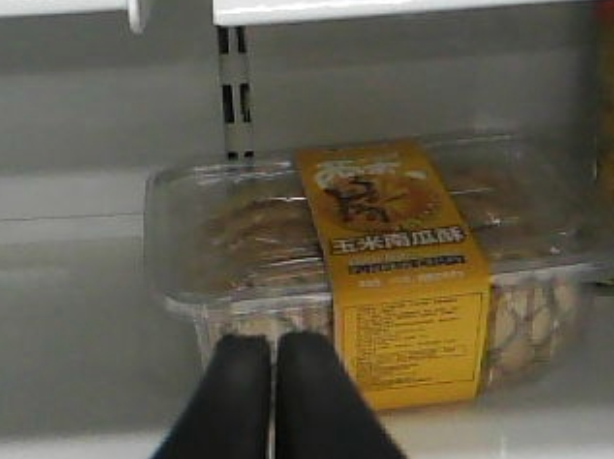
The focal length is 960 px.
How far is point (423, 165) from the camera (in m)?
0.53
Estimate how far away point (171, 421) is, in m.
0.49
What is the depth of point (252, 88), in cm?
62.1
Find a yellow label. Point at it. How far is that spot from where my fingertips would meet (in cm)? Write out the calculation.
Where the fingertips would meet: pixel (275, 404), depth ~ 12.0 cm
Yellow label: pixel (407, 264), depth ~ 44.1 cm
Ahead = object depth - fingertip depth = 44.1 - 12.0 = 32.1 cm
Right of the fingertips ~ 6.1 cm
Down from the fingertips ~ 1.5 cm
Distance = sqrt(ahead**2 + right**2 + down**2) = sqrt(32.1**2 + 6.1**2 + 1.5**2) = 32.7 cm
